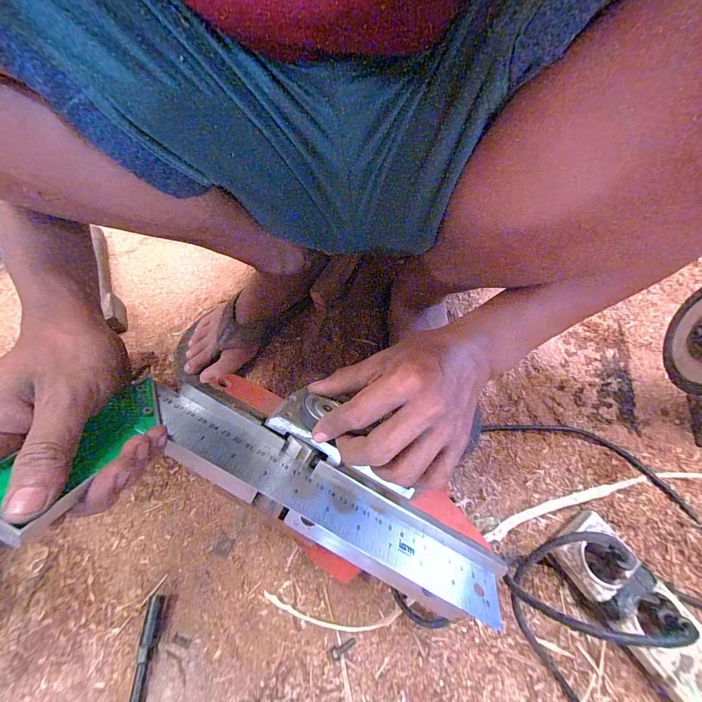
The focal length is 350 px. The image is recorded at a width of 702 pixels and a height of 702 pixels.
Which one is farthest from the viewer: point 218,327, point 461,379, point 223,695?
point 218,327

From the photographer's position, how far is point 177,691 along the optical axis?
1.002 feet

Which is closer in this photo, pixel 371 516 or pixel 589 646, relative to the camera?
pixel 371 516

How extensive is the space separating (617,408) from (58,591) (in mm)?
677

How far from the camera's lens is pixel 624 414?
0.450 m

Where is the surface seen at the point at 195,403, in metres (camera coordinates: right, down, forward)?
(-0.122, 0.041, 0.272)

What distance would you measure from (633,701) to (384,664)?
21.9cm

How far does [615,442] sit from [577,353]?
0.129m

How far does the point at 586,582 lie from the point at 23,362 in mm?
463

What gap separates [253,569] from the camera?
35.6 cm

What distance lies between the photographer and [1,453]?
177mm

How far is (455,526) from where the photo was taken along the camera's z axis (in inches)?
11.27

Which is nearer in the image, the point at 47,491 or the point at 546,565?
the point at 47,491

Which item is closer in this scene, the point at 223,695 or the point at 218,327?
the point at 223,695

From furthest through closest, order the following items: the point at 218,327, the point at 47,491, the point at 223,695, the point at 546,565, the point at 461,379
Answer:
1. the point at 218,327
2. the point at 546,565
3. the point at 223,695
4. the point at 461,379
5. the point at 47,491

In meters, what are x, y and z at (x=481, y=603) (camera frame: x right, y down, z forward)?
(0.094, 0.181, 0.251)

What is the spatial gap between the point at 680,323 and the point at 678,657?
0.325 meters

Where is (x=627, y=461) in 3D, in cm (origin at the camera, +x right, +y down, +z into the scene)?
(32.5, 13.0, 41.0)

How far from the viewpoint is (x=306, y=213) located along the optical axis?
338 mm

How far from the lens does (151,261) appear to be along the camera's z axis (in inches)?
23.86

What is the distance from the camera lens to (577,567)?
0.326 metres

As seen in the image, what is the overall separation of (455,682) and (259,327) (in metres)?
0.428

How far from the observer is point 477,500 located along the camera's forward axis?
39.8cm
